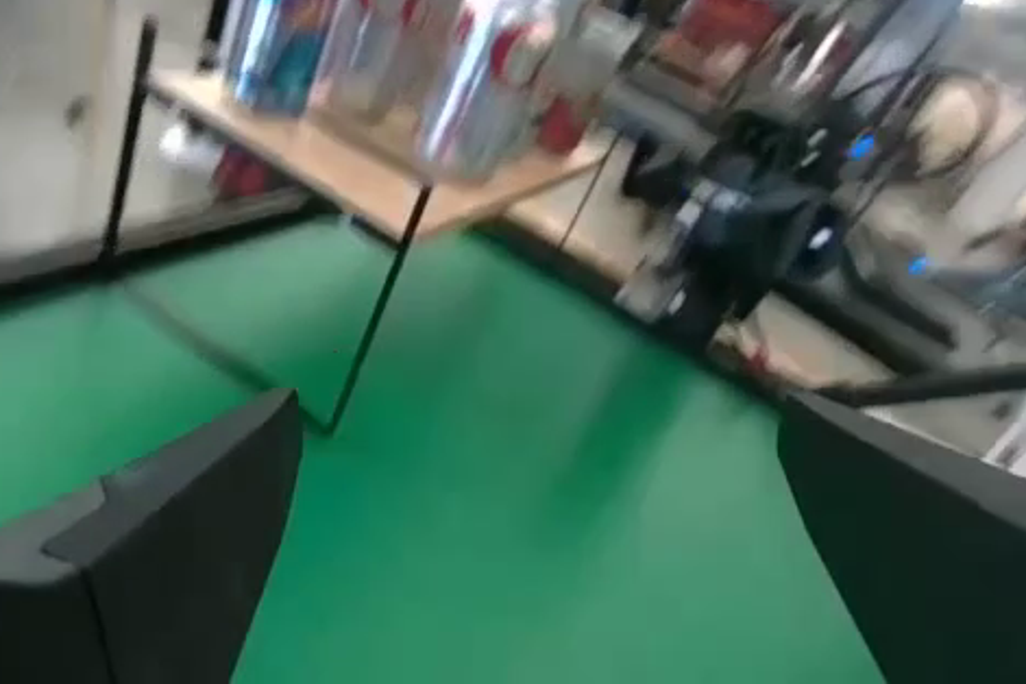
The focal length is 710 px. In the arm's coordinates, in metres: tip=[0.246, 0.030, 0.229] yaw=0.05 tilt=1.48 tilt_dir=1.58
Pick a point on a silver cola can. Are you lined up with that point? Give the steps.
Silver cola can: pixel (475, 118)
Spot straight below the gripper: below the image
Error right in the image: about 0.000 m
Error up in the image: about 0.366 m
Image right, in the arm's axes = (cos(yaw), sin(yaw)) = (cos(0.05), sin(0.05)) = (0.999, 0.050)
Image up, in the arm's axes = (-sin(yaw), cos(yaw)) = (-0.050, 0.999)
Move = error right * image right + error up * image up = 0.000 * (0.999, 0.050) + 0.366 * (-0.050, 0.999) = (-0.018, 0.366) m
New position = tip + move = (0.246, 0.030) + (-0.018, 0.366) = (0.228, 0.396) m
Length of the move = sqrt((-0.018)^2 + 0.366^2) = 0.366 m
Lined up (within 0.02 m)? 0.366 >= 0.02, so no
